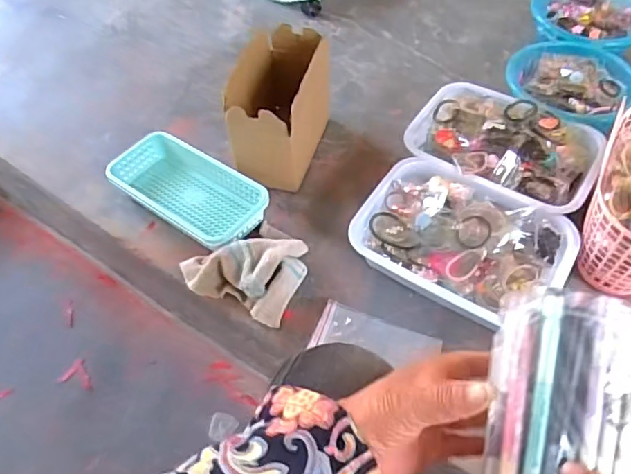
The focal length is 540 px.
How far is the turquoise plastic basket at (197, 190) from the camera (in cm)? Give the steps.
Opposite edges: (128, 148), (254, 229)
Actual size ≈ 24.2 cm
Size in pixels = √((254 - 128)² + (229 - 148)²) = 150 px
Depth = focal length · actual size / size in pixels = 540 · 24.2 / 150 = 87.1 cm
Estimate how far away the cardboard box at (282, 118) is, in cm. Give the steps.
Opposite edges: (281, 23), (273, 188)
Actual size ≈ 26.9 cm
Size in pixels = √((281 - 273)² + (188 - 23)²) = 165 px
Depth = focal length · actual size / size in pixels = 540 · 26.9 / 165 = 88.0 cm
